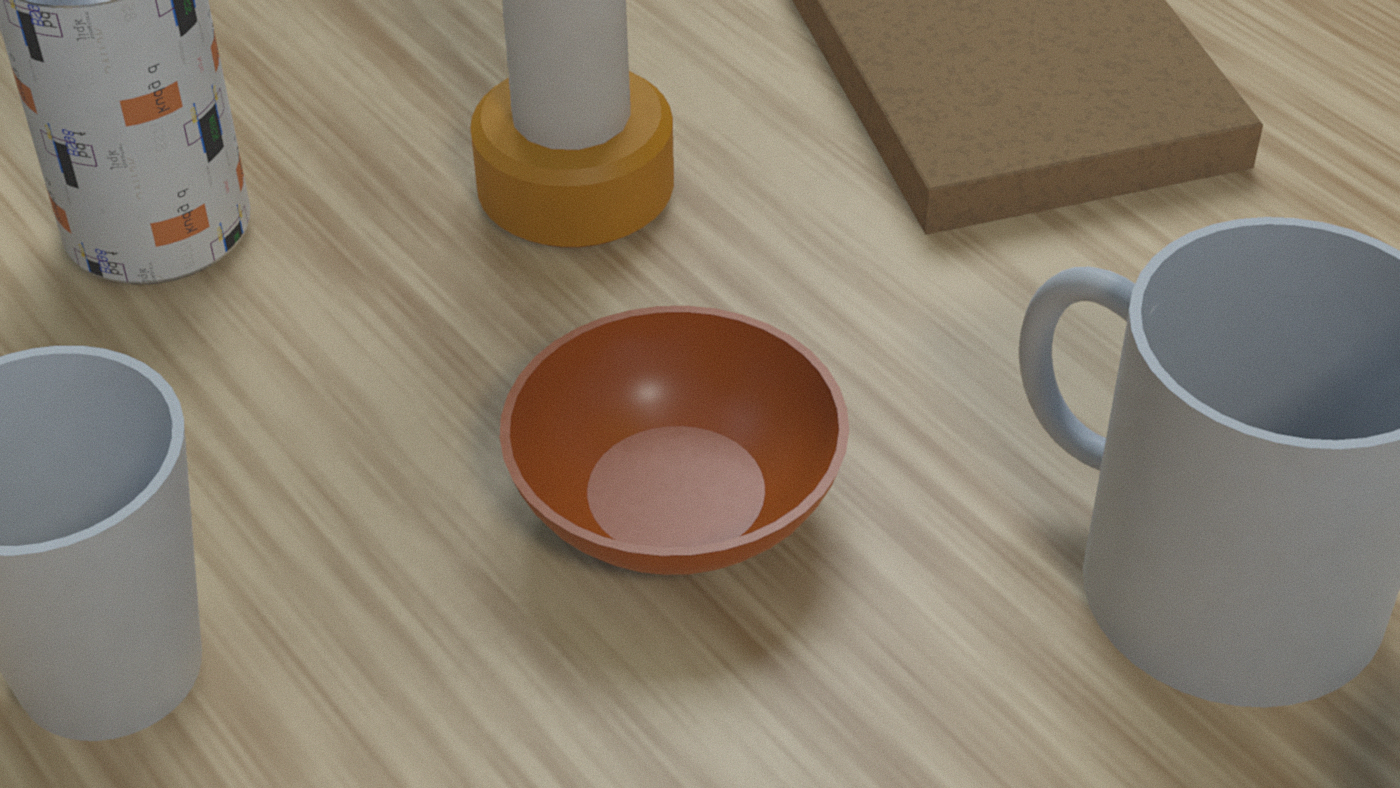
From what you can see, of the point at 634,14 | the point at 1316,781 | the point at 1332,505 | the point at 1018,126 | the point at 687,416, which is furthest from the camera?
the point at 634,14

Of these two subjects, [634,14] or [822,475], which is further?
[634,14]

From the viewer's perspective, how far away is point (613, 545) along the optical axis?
0.607m

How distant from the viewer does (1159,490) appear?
1.868 feet

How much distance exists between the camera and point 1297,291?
60.8 centimetres

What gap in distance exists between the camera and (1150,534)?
0.582 m

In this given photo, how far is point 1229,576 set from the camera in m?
0.571

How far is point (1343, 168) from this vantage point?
0.777 metres

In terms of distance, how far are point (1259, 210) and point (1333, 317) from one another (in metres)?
0.160

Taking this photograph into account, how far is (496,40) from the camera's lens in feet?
2.752

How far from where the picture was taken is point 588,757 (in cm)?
59.6

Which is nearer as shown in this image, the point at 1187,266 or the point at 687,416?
the point at 1187,266

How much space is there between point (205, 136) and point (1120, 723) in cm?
35.1

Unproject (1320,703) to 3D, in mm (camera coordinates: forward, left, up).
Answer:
(607, -176, -88)

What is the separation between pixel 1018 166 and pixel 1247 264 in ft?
0.511

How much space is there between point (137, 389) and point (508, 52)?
20.1cm

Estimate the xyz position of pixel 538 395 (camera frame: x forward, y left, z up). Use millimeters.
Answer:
(662, 50, 0)
